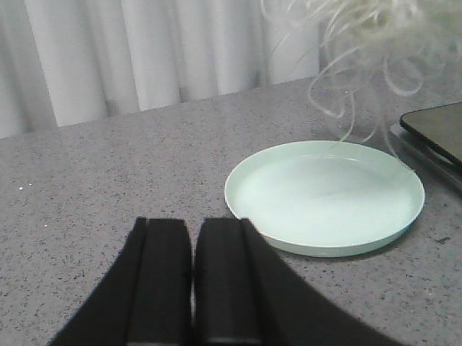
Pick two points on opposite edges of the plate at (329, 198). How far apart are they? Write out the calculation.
Actual span ≈ 17.8 cm
Edges: (225, 198), (424, 198)
Apparent span = 424 − 225 = 199 px
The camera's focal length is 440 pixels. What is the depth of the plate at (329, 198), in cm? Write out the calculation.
Distance from the camera = focal length × actual span / apparent span = 440 × 17.8 / 199 = 39.4 cm
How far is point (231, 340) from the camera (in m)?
0.076
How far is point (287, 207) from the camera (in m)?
0.429
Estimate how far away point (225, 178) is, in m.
0.500
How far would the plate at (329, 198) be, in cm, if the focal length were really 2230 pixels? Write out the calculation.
Distance from the camera = focal length × actual span / apparent span = 2230 × 17.8 / 199 = 199.5 cm
